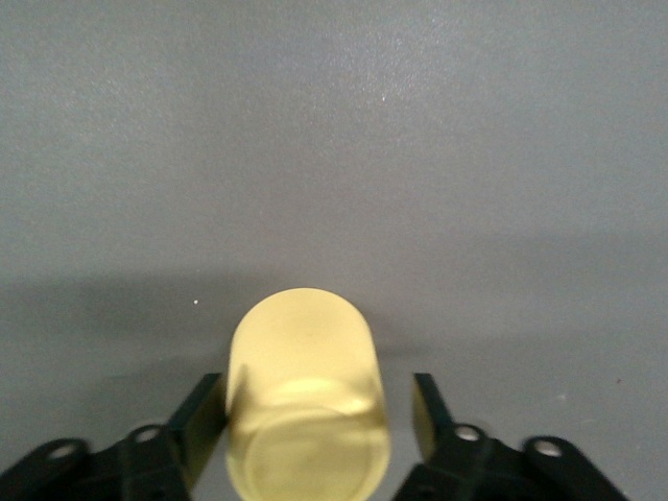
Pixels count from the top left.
For point (179,180) and the cup seen at (307,407), whose distance to the camera is larger? Point (179,180).
How much depth separates point (263,290) from point (556,399)? Roughly 3.3 centimeters.
In terms of distance to the camera, which is greater: point (411,332) or point (289,17)? Point (411,332).
Report the depth value at point (461,172). Roughly 21.1 centimeters.
What distance separates point (396,165) from the camera? Roughly 20.6 centimeters.
